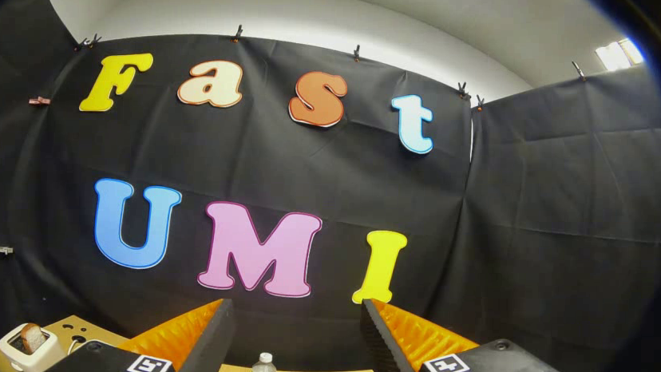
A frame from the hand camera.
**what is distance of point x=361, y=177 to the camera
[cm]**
87.5 centimetres.

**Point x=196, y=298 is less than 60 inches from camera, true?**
Yes.

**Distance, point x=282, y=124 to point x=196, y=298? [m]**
0.698 metres.

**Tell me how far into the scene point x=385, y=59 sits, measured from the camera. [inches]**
42.2 inches.

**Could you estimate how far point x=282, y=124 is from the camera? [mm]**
842 millimetres.

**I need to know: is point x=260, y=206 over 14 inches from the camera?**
Yes.

